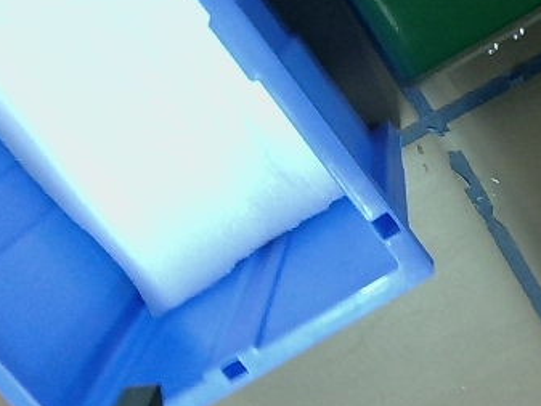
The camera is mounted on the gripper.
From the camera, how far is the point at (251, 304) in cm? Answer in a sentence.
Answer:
The point at (251, 304) is at a depth of 38 cm.
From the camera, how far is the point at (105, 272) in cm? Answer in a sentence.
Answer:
The point at (105, 272) is at a depth of 45 cm.
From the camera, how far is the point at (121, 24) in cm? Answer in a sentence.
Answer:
The point at (121, 24) is at a depth of 40 cm.
